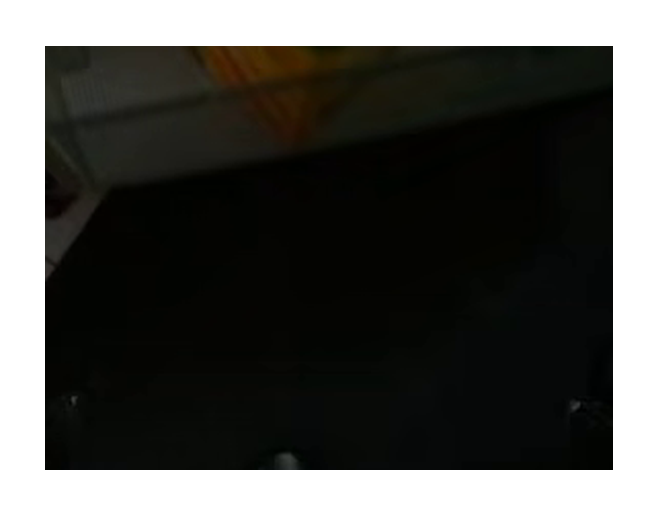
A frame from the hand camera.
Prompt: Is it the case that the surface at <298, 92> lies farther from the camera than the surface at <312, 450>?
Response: No

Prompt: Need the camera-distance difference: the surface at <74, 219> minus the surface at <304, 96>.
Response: The surface at <74, 219> sits deeper in the scene than the surface at <304, 96>, by 279 mm.

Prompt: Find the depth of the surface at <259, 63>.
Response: Seen from the camera, the surface at <259, 63> lies at a depth of 298 mm.

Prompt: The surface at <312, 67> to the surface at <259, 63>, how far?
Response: The 3D distance between the surface at <312, 67> and the surface at <259, 63> comes to 19 mm.

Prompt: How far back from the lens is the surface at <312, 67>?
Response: Looking through the camera, the surface at <312, 67> is about 299 mm away.

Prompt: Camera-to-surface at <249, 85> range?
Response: In this image, the depth of the surface at <249, 85> is roughly 316 mm.

